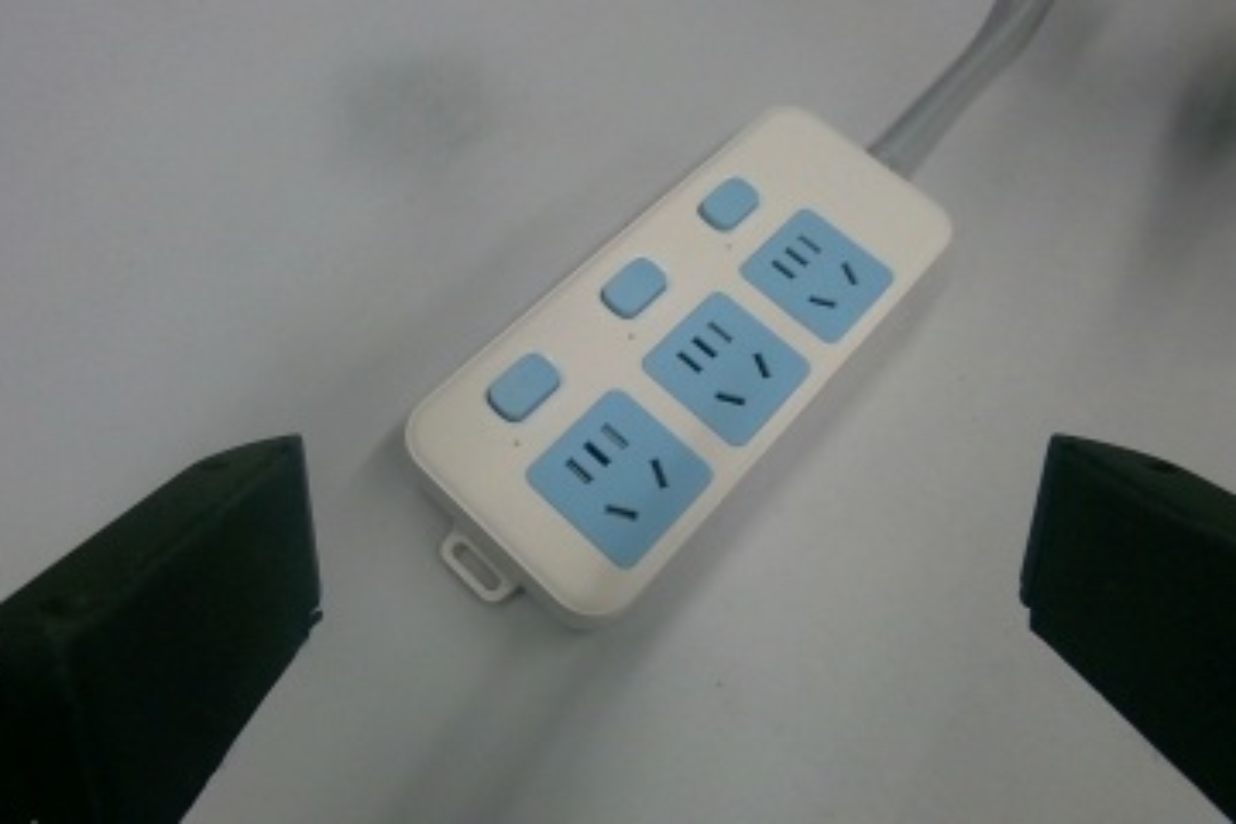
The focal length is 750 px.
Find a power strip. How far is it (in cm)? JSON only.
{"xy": [681, 369], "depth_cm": 19.7}
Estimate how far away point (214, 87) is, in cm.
25.5
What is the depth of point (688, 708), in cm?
19.1
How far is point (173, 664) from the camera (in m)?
0.066
